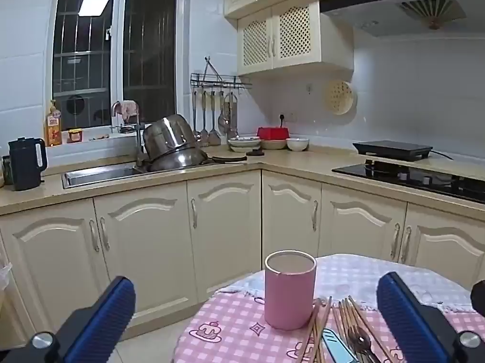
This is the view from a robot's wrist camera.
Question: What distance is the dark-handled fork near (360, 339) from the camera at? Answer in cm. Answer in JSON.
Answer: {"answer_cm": 38.9}

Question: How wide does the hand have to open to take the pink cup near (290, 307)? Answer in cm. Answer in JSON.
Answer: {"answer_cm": 7.6}

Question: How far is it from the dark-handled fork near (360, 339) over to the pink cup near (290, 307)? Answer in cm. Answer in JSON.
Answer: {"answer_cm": 12.1}

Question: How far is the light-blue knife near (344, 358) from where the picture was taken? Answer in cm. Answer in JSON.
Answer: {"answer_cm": 35.8}

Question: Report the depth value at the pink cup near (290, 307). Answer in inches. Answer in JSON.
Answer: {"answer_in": 17.0}

